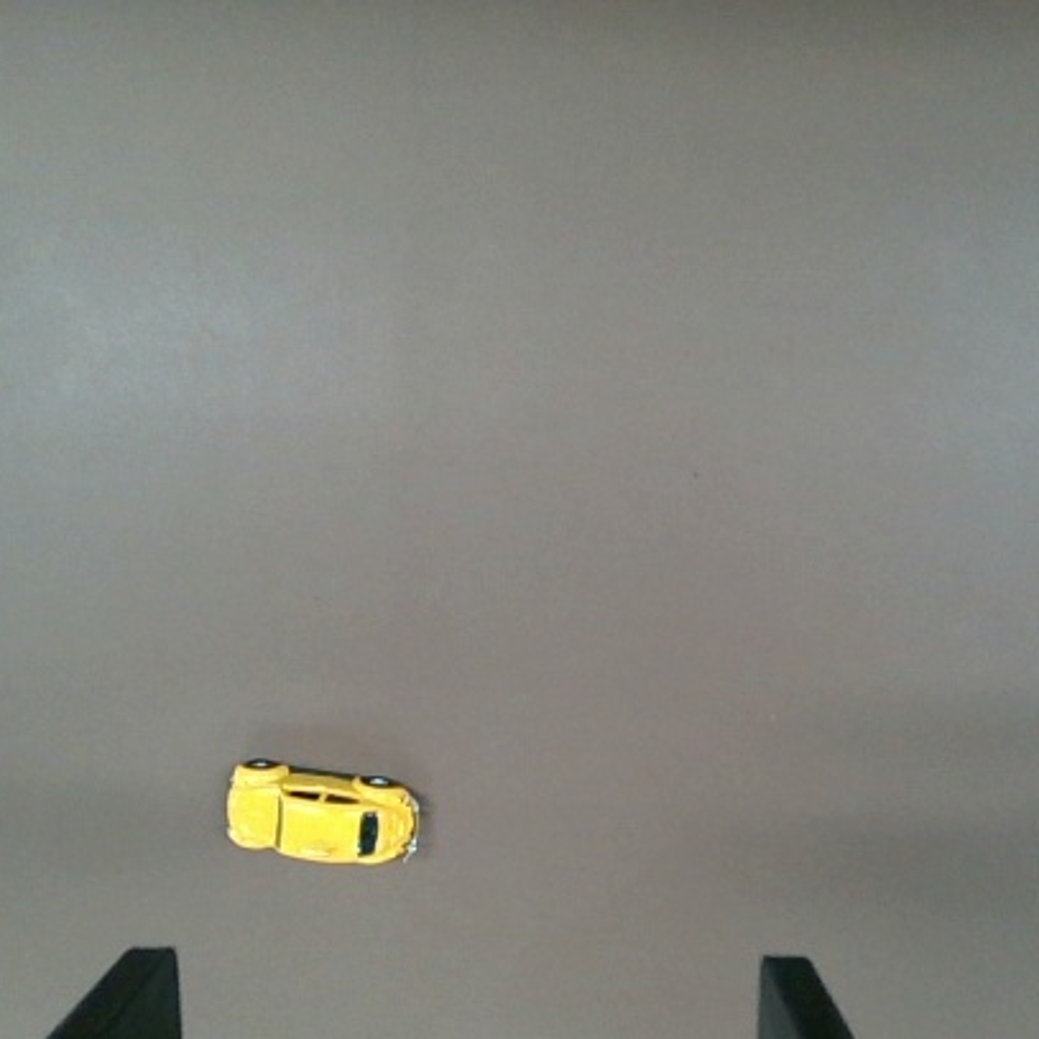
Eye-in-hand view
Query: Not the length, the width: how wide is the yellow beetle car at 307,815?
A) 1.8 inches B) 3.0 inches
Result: A
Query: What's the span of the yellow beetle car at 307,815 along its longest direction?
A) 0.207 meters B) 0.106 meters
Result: B
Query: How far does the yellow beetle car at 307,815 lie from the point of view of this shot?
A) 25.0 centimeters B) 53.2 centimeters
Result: B
